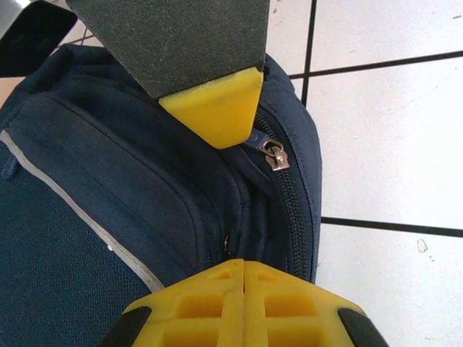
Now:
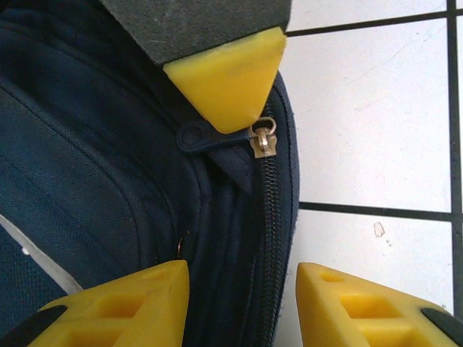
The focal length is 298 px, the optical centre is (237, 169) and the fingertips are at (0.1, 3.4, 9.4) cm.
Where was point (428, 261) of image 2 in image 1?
out of view
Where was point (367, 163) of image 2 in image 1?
[410, 185]
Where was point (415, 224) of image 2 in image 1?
[456, 241]
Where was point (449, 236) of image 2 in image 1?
out of view
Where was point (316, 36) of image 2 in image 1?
[359, 72]
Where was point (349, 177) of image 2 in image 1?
[394, 198]
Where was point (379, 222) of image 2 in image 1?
[422, 239]
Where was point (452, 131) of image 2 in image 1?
out of view
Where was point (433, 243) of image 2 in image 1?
out of view
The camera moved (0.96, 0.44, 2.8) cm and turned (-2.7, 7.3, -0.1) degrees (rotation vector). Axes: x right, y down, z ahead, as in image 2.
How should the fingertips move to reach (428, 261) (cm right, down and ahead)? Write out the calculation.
Match in image 1: out of view, so can't triangulate
Depth ~ 12.6 cm
Right of the camera = (x - centre x) * depth / focal length = (428 - 237) * 12.6 / 298 = 8.1 cm
Down from the camera = (y - centre y) * depth / focal length = (261 - 169) * 12.6 / 298 = 3.9 cm
Offset = (right, down, depth) - fingertips = (8.1, 3.9, 12.6) - (0.1, 3.4, 9.4) = (8.0, 0.5, 3.2) cm
Between the fingers? no
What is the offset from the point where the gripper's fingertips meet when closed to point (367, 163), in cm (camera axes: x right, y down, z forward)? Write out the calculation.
Match in image 1: (410, 185)
Lens distortion: small
With the camera's turn undone = (410, 185) rotated by (2.7, -7.3, 0.1) degrees = (362, 171)
Shift in y = 171 - 163 = 8 px, too small to triangulate
Depth ~ 14.3 cm
Right of the camera = (x - centre x) * depth / focal length = (367 - 237) * 14.3 / 298 = 6.2 cm
Down from the camera = (y - centre y) * depth / focal length = (163 - 169) * 14.3 / 298 = -0.3 cm
Offset = (right, down, depth) - fingertips = (6.2, -0.3, 14.3) - (0.1, 3.4, 9.4) = (6.1, -3.7, 4.9) cm
Between the fingers? no
